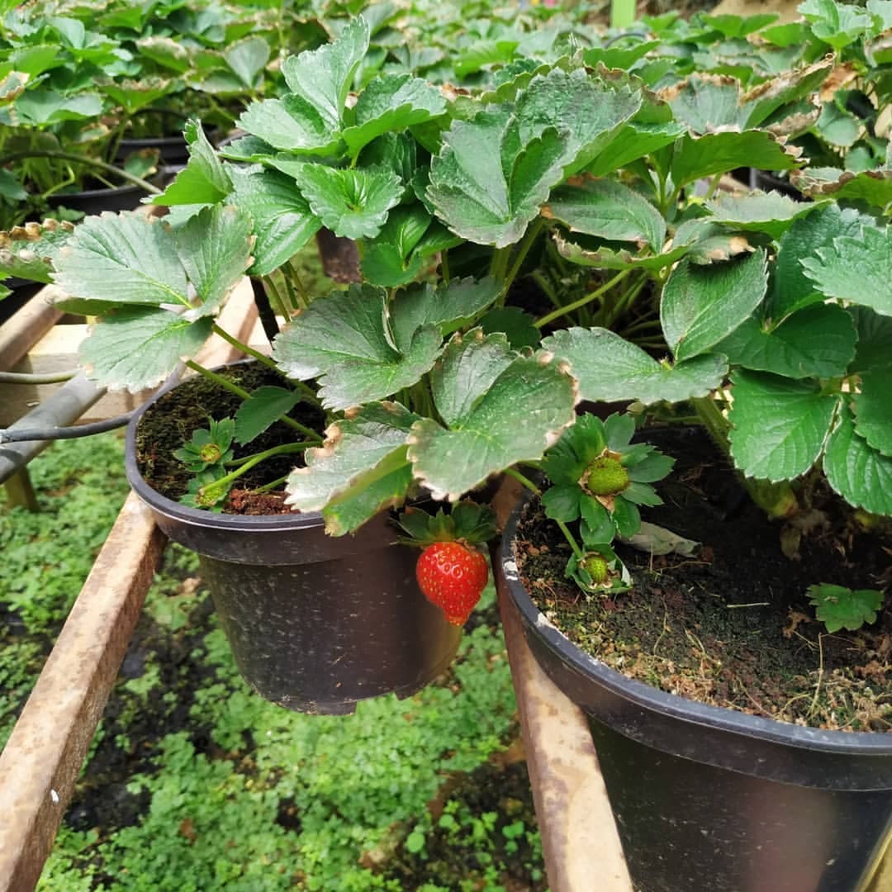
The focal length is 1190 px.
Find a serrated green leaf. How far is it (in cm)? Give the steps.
Location: (630, 368)
Endpoints: (543, 345), (715, 386)
Span in the image = sqrt((715 - 543)^2 + (386 - 345)^2) = 177 px
Real span: about 7.9 cm
Depth = focal length * real span / span in the image = 1190 * 7.9 / 177 = 53.1 cm
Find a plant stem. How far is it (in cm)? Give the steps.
Location: (246, 395)
Endpoints: (186, 361), (321, 439)
Span in the image = sqrt((321 - 186)^2 + (439 - 361)^2) = 156 px
Real span: about 8.8 cm
Depth = focal length * real span / span in the image = 1190 * 8.8 / 156 = 67.1 cm
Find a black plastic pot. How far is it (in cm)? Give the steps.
Location: (310, 602)
Endpoints: (129, 479), (434, 677)
Span in the image = sqrt((434 - 129)^2 + (677 - 479)^2) = 364 px
Real span: about 21.1 cm
Depth = focal length * real span / span in the image = 1190 * 21.1 / 364 = 69.0 cm
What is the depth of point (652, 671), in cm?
55.9
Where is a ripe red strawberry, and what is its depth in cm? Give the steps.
Location: (453, 578)
Endpoints: (438, 543), (467, 621)
Span in the image = sqrt((467 - 438)^2 + (621 - 543)^2) = 83 px
Real span: about 4.3 cm
Depth = focal length * real span / span in the image = 1190 * 4.3 / 83 = 61.7 cm
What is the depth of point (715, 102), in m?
0.676
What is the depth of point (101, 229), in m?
0.594
